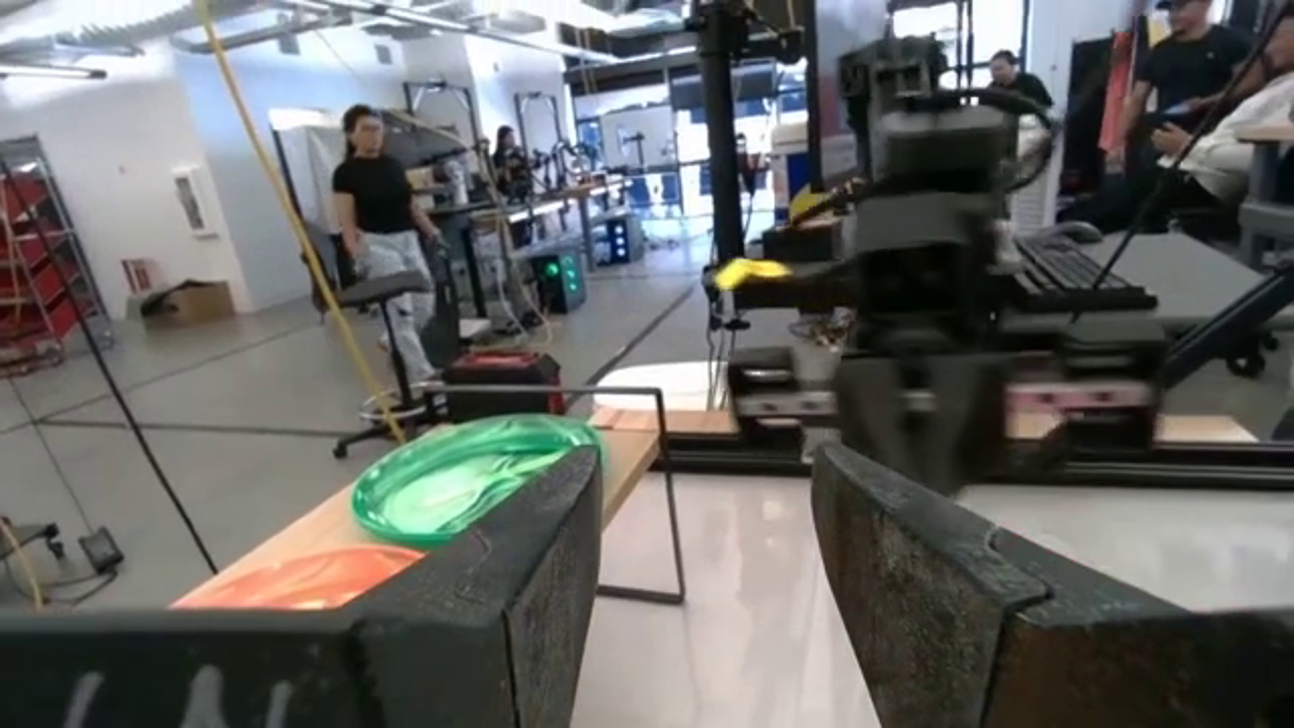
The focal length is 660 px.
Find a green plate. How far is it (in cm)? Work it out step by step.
Pixel: (470, 476)
Edges: (363, 528), (556, 417)
Span in the image = √((556 − 363)² + (528 − 417)²) = 223 px
Physical span ≈ 14.6 cm
Distance from the camera = focal length × physical span ÷ span in the image = 660 × 14.6 ÷ 223 = 43.2 cm
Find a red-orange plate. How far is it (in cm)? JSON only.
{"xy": [316, 579], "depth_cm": 32.6}
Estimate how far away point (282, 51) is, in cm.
476.5
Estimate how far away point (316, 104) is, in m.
4.885
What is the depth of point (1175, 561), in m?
0.490
